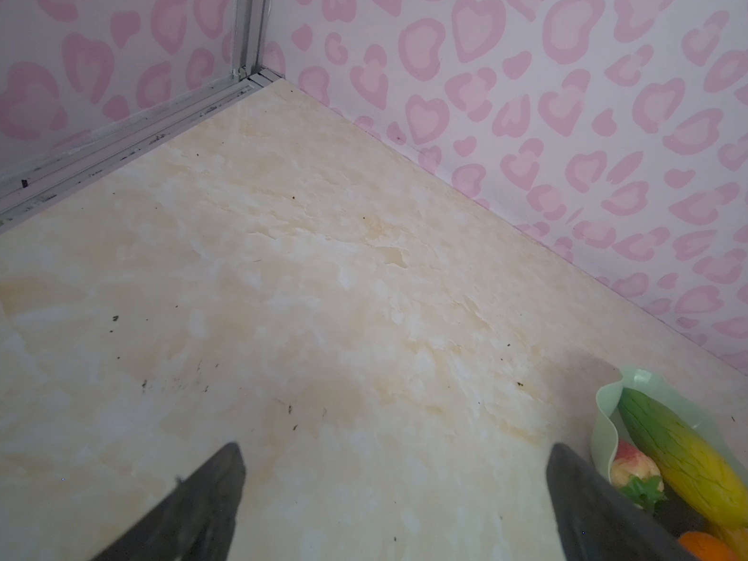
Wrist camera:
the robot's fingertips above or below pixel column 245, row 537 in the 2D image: above
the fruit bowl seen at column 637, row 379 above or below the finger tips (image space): above
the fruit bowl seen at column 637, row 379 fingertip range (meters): 0.395
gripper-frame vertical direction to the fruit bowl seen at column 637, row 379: down
